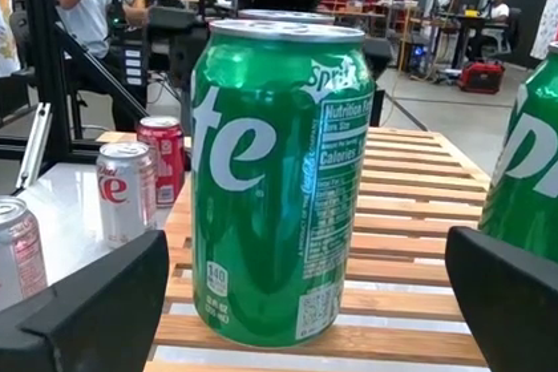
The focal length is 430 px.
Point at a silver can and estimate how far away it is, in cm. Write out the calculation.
Location: (126, 161)
Edges: (100, 195), (155, 194)
Apparent size = √((155 - 100)² + (195 - 194)²) = 55 px
True size ≈ 6.2 cm
Distance = focal length × true size / apparent size = 430 × 6.2 / 55 = 48.5 cm
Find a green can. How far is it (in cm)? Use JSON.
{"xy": [283, 83], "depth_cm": 13.2}
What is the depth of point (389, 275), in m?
0.237
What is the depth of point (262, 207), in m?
0.149
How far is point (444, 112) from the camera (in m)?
4.038
